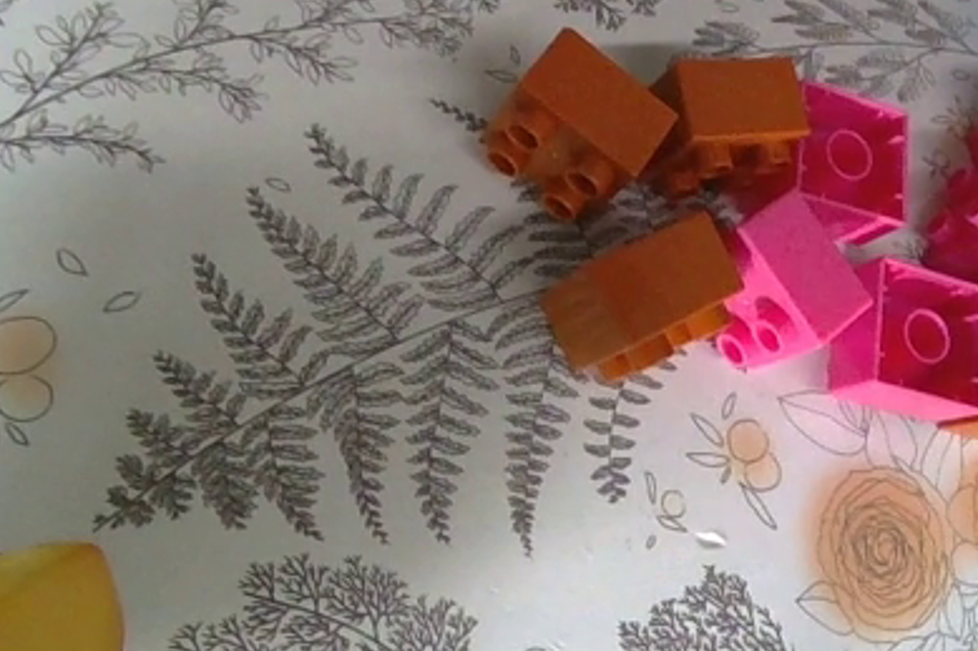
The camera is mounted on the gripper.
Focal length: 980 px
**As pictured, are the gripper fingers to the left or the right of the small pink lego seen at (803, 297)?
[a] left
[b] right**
a

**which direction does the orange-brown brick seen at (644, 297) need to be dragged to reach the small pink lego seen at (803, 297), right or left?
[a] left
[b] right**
b

